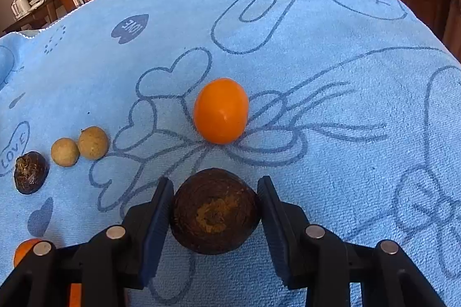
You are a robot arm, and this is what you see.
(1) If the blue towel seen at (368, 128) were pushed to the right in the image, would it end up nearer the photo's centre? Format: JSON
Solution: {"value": "no"}
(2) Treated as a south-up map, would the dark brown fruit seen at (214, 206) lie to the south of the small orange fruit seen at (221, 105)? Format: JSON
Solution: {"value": "no"}
